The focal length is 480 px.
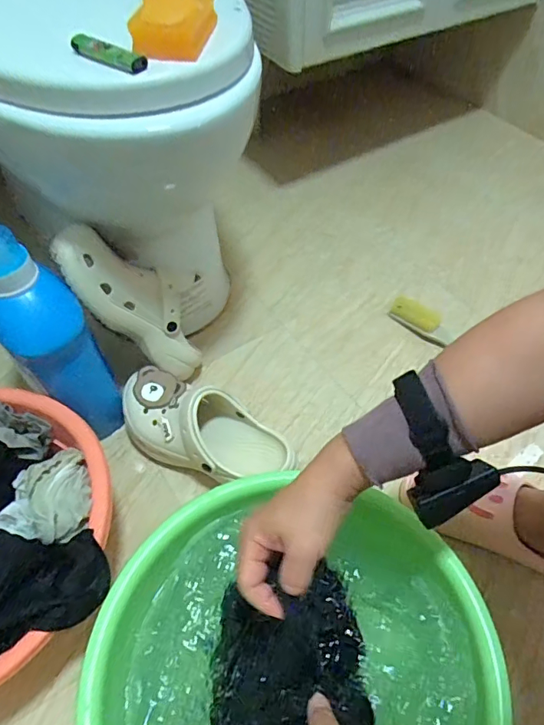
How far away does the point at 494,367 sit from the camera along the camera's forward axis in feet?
1.087

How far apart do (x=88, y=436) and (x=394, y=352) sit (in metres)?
0.490

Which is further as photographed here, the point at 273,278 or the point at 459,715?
the point at 273,278

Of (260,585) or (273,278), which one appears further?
(273,278)

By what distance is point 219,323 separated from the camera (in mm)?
830

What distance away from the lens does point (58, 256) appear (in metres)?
0.574

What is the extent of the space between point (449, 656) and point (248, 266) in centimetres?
68.8

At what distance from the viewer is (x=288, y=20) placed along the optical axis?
818 millimetres

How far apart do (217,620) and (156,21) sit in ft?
1.903

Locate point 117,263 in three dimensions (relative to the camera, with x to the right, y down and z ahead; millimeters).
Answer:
(-191, -121, 609)

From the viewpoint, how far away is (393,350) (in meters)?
0.795

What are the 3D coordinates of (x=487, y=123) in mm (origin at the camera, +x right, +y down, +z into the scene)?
(505, -557, 1113)

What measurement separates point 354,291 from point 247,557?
0.606 metres

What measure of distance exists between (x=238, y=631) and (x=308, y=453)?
259mm

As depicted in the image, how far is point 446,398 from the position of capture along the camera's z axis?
1.150ft

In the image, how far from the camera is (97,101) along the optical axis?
1.534 ft

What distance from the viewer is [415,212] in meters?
1.302

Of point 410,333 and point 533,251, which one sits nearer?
point 410,333

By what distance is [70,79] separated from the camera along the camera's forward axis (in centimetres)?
80.1

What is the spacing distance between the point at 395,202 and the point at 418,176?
84 mm

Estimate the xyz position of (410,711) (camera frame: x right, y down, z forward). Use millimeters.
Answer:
(126, 318, 412)

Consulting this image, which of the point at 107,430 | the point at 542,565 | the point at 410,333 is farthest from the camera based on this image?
the point at 410,333

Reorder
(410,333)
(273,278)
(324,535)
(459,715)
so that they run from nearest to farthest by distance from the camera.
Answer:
1. (324,535)
2. (459,715)
3. (410,333)
4. (273,278)
